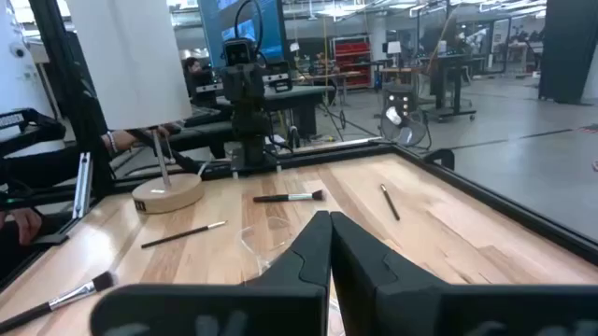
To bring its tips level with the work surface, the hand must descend 20.1 cm.
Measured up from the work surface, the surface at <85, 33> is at 32.4 cm.
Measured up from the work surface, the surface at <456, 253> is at 0.0 cm.
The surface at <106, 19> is 34.0 cm above the work surface.
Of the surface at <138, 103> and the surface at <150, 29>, the surface at <138, 103> is lower.
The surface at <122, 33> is 31.8 cm above the work surface.
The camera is 25.8 cm above the work surface.
